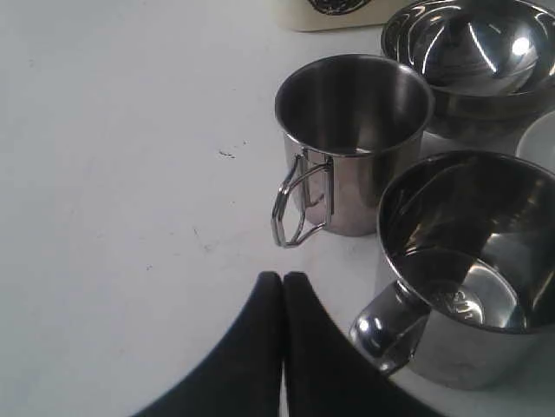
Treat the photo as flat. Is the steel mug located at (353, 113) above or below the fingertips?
above
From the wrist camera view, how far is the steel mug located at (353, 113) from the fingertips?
18.7 cm
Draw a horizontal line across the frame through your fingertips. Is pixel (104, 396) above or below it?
below
